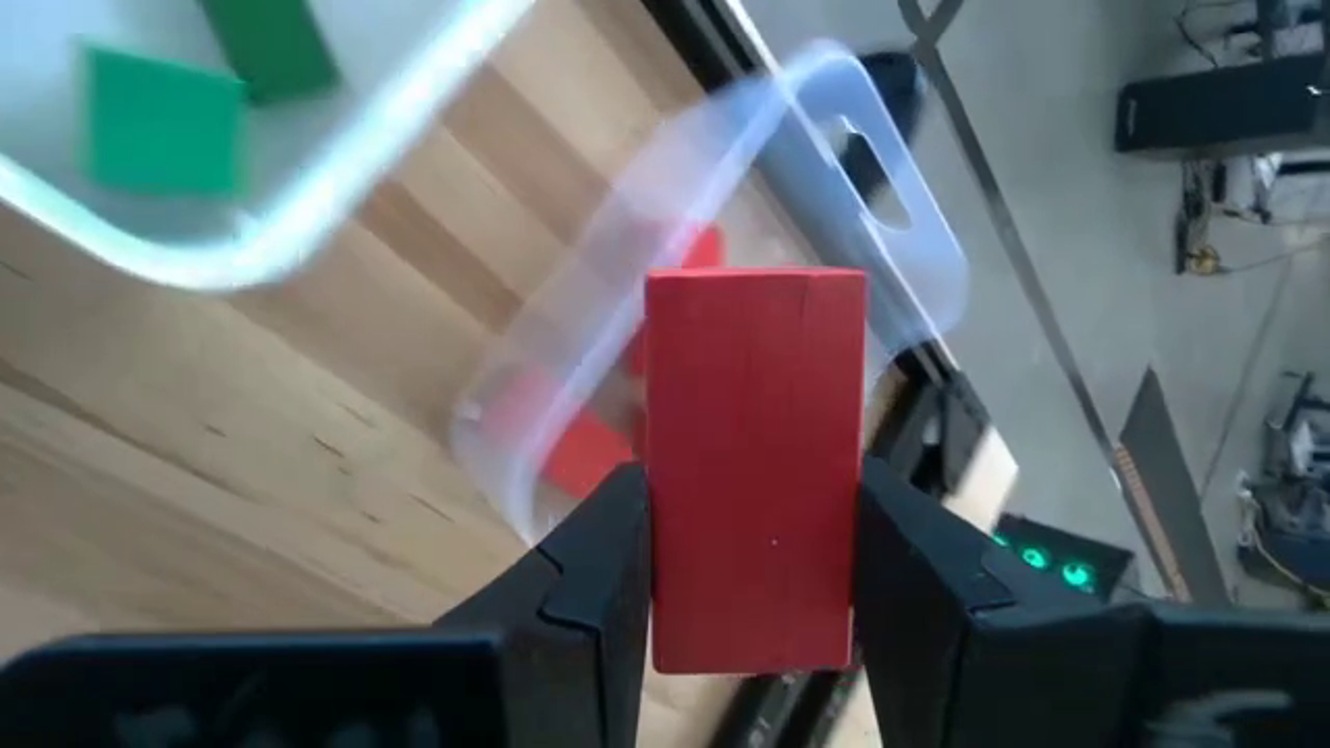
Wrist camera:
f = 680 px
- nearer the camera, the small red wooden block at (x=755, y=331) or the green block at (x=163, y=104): the small red wooden block
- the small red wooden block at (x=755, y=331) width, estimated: 1.1 inches
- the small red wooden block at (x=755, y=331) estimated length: 2.3 inches
